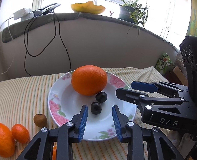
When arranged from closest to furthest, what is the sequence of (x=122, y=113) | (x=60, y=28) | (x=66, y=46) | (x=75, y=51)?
1. (x=122, y=113)
2. (x=60, y=28)
3. (x=66, y=46)
4. (x=75, y=51)

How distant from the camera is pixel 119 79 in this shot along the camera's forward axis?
8.51 inches

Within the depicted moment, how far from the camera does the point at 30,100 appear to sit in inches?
6.19

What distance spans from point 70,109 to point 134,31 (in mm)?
510

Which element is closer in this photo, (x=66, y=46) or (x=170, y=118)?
(x=170, y=118)

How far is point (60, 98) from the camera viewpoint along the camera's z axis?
0.160 meters

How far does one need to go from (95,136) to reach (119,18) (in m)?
0.587

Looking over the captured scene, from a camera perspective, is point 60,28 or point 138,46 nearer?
point 60,28

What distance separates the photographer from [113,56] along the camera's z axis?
1.643ft

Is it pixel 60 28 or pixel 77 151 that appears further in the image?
pixel 60 28

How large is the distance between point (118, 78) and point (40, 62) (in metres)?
0.388

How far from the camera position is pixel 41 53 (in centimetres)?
34.3

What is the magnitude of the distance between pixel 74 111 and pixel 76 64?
0.347 m

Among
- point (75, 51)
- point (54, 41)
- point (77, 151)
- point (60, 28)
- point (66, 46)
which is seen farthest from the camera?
point (75, 51)

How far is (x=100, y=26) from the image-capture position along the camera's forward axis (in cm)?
36.0

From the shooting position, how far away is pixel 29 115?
5.07 inches

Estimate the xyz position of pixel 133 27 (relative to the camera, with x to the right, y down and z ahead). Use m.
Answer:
(0.200, -0.305, 0.404)

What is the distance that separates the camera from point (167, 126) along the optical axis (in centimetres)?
5.7

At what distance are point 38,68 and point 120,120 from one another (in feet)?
1.526

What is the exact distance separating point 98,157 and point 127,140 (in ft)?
0.283

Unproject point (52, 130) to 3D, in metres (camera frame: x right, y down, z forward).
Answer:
(-0.046, 0.049, 0.066)

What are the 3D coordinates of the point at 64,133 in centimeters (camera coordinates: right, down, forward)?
(-3.1, 4.6, 6.1)

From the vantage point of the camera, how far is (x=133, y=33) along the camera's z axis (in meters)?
0.430
